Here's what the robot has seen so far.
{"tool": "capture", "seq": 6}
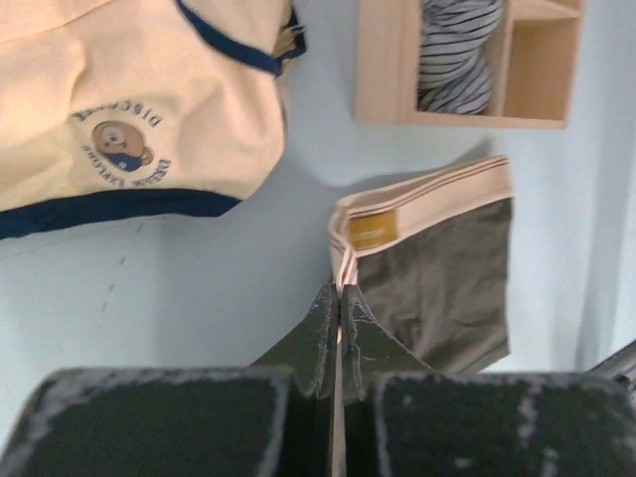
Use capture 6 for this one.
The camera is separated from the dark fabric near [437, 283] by 13 in.
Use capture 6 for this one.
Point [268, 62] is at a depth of 7 in.
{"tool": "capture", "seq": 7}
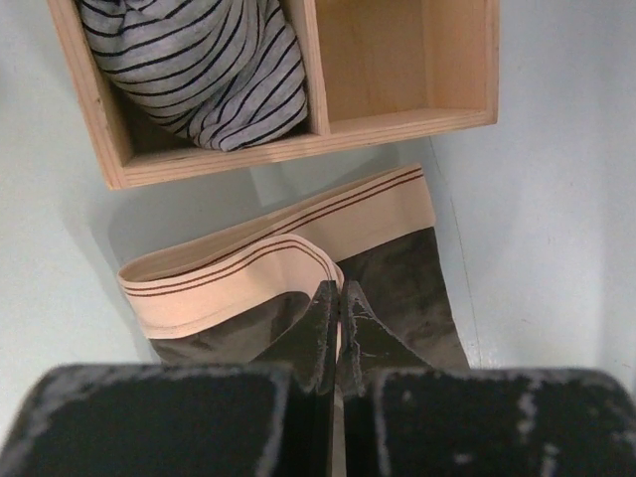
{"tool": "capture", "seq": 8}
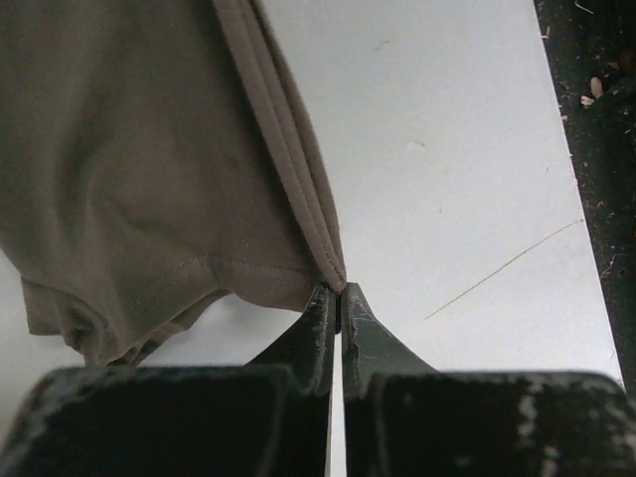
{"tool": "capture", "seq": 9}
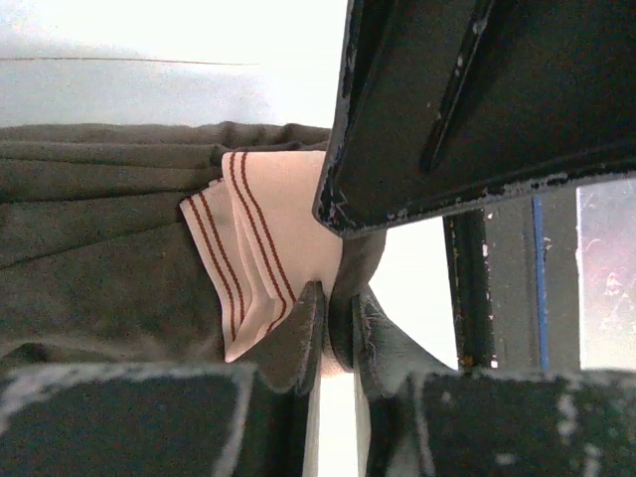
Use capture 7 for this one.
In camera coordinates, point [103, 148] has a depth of 6 in.
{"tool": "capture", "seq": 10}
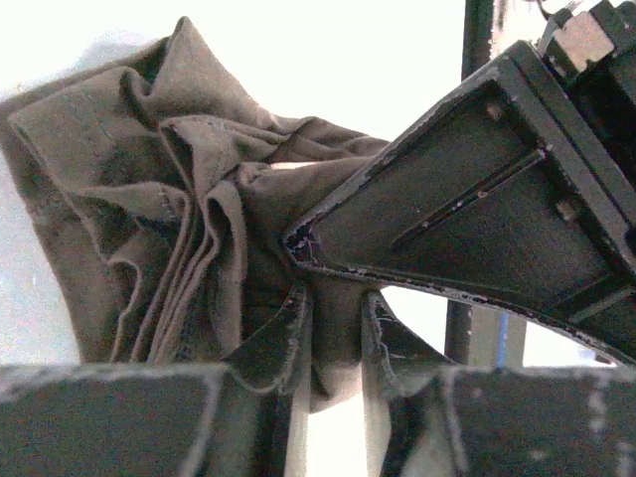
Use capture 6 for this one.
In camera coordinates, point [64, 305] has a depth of 9 in.
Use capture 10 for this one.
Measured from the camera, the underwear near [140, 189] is 4 in away.
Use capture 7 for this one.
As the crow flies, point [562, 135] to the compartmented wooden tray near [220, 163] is 9 in.
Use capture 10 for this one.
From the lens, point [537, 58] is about 4 in away.
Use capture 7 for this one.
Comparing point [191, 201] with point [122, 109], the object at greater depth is point [191, 201].
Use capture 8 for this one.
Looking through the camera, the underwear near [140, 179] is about 7 in away.
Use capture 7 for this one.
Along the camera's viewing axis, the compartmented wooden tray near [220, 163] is 6 in out.
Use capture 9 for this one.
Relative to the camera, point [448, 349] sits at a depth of 9 in.
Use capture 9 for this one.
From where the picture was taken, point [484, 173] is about 3 in away.
